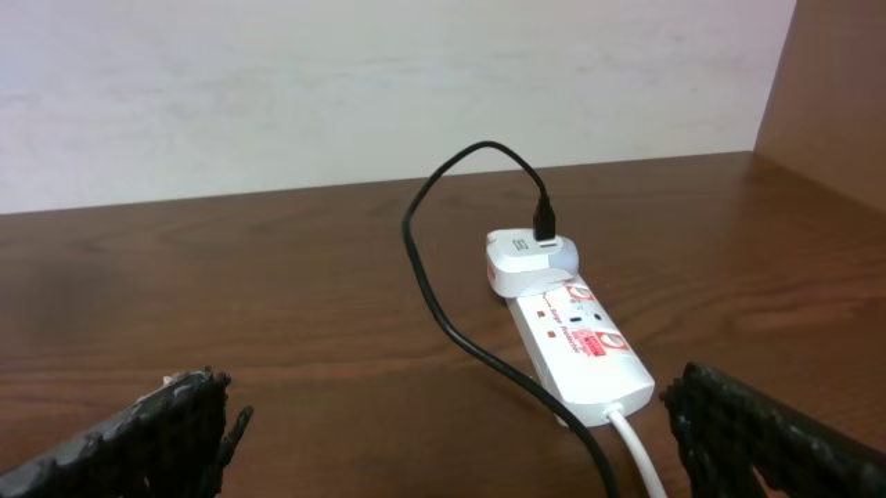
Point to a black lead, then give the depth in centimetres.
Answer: (x=422, y=278), 41.3 centimetres
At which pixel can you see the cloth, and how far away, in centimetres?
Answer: no cloth in this image
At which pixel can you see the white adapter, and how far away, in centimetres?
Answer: (x=529, y=262), 33.9 centimetres
